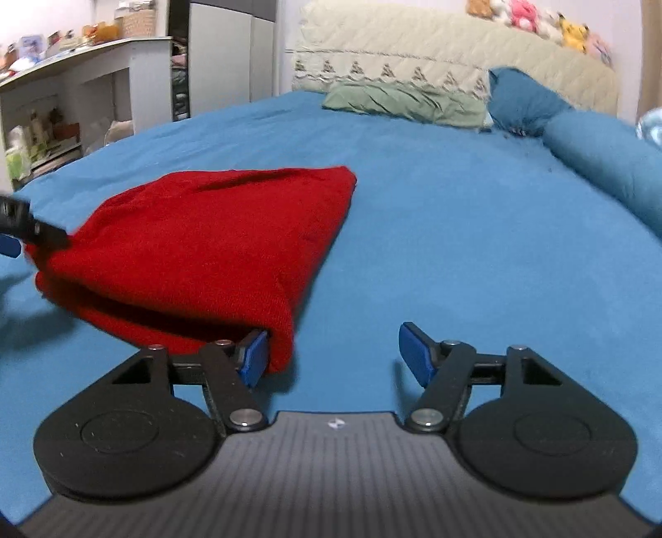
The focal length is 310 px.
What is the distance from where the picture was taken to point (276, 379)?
145mm

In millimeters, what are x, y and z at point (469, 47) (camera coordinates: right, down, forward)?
(617, -999, 1072)

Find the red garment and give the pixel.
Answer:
(206, 248)

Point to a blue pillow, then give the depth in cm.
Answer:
(523, 103), 100.3 cm

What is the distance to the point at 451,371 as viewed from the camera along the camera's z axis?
7.7cm

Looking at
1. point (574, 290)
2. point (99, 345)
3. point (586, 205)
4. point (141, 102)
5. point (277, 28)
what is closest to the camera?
point (99, 345)

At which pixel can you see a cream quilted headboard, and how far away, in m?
[413, 54], 1.159 m

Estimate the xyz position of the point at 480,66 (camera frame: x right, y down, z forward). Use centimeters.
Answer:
(66.5, -90.7, 109.3)

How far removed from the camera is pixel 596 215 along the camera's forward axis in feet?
1.382

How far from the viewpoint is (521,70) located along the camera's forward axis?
40.48 inches

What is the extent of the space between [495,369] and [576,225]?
444 millimetres

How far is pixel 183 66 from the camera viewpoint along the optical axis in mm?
903

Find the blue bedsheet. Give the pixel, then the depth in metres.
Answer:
[455, 248], 0.274 metres

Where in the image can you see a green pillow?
(396, 101)

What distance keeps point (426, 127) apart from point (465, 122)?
17.0 cm

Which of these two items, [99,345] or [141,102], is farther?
[141,102]

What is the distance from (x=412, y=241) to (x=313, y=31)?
149.2cm

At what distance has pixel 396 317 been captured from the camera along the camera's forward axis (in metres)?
0.191

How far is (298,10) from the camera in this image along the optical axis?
120.1cm

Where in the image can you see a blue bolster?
(608, 162)

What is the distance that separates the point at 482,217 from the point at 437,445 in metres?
0.349

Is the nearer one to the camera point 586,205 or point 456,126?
point 586,205

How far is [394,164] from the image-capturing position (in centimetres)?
49.7
